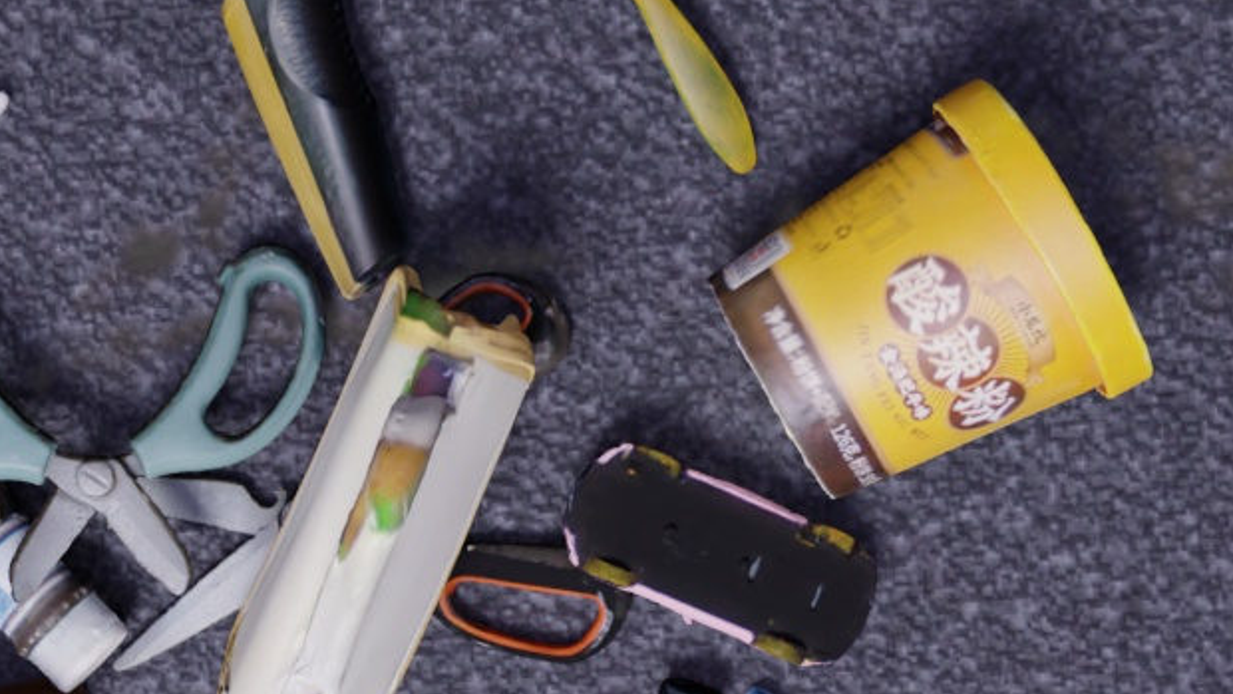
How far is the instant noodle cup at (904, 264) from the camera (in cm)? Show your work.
Opposite edges: (764, 392), (1083, 216)
Physical size ≈ 12.8 cm
Size in pixels = √((1083 − 764)² + (392 − 216)²) = 364 px
Focal length ≈ 1820 px
Distance from the camera = focal length × physical size / size in pixels = 1820 × 12.8 / 364 = 64.0 cm
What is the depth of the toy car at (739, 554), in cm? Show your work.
Opposite edges: (572, 490), (868, 618)
Physical size ≈ 12.1 cm
Size in pixels = √((868 − 572)² + (618 − 490)²) = 322 px
Distance from the camera = focal length × physical size / size in pixels = 1820 × 12.1 / 322 = 68.4 cm
